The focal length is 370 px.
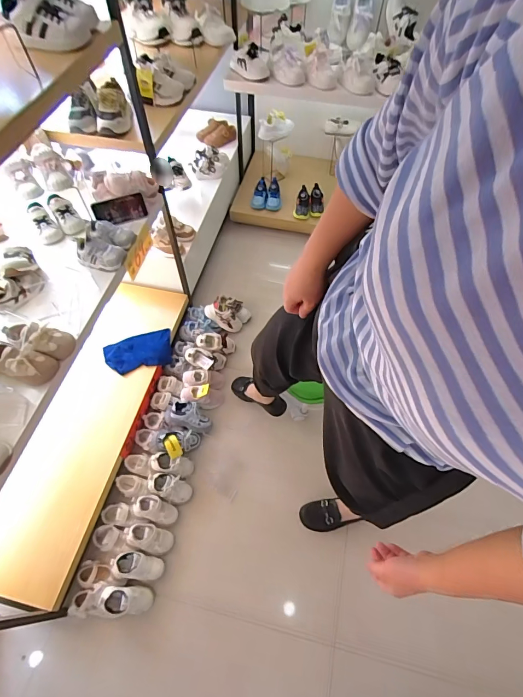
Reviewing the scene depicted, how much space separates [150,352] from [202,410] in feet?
0.953

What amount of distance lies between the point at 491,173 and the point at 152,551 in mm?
1246

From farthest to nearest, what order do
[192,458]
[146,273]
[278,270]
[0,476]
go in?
[278,270] → [146,273] → [192,458] → [0,476]

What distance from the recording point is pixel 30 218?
0.996 metres

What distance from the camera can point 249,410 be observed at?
1389mm

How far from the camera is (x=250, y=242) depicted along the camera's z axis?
1.930 metres

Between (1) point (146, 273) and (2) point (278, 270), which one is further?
(2) point (278, 270)

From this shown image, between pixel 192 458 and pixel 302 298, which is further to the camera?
pixel 192 458

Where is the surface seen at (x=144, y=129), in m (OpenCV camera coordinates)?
(-0.319, -0.594, 1.003)

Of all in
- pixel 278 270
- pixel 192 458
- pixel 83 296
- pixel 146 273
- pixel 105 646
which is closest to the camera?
pixel 83 296

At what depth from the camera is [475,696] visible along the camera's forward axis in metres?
1.024

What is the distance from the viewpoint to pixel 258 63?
135.8 centimetres

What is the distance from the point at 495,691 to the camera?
1.027m

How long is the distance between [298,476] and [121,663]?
0.713 metres

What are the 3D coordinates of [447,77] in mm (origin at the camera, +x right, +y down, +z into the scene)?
(119, -173, 236)

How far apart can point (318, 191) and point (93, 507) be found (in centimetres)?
165.0

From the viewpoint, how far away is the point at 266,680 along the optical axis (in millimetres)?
1004

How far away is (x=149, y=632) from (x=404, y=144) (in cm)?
129.2

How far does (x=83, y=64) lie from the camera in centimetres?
75.2

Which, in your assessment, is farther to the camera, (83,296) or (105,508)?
(105,508)

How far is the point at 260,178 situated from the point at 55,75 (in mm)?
1304

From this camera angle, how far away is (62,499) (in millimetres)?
1211

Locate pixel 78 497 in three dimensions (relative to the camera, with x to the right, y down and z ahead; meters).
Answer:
(-0.595, 0.483, 1.200)
